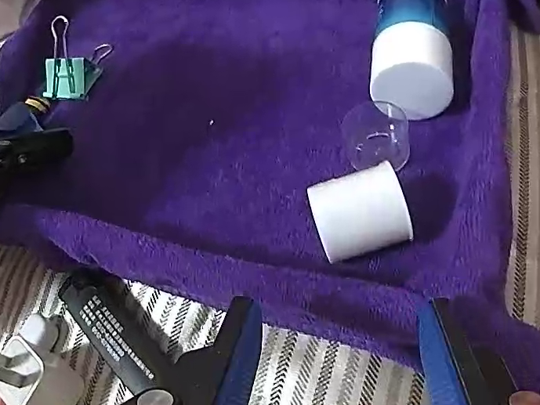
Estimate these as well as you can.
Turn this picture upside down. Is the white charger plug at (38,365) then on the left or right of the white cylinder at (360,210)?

right

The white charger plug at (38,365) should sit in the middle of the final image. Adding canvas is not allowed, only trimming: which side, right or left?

right

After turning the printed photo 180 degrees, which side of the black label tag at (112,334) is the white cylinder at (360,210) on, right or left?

left

